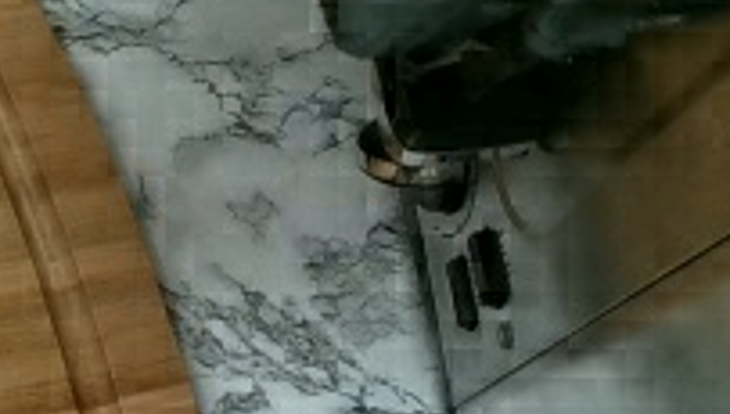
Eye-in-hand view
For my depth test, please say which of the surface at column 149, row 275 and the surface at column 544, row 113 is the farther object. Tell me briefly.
It's the surface at column 149, row 275.
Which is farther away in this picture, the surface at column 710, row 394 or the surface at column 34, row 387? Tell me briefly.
The surface at column 34, row 387, it's more distant.
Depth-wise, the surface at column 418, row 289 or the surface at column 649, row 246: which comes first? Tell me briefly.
The surface at column 649, row 246.
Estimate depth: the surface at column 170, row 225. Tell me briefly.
Somewhere near 27.9 centimetres.
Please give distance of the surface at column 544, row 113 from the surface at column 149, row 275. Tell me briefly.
About 10.5 centimetres.
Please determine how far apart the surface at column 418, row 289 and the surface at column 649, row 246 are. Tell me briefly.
That's roughly 11.8 centimetres.
